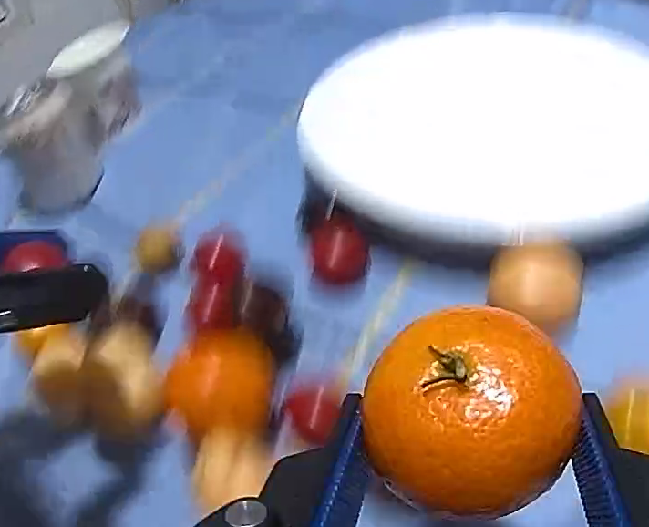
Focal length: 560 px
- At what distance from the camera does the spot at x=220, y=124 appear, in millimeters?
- 437 millimeters.
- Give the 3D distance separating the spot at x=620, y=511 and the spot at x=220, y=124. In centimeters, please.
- 41.7 centimeters.
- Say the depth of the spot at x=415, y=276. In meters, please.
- 0.278 meters.
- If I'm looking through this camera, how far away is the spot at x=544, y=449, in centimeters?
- 9.3 centimeters.
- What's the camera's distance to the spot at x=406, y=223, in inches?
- 10.3 inches.
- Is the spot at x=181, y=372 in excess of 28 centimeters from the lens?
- No.
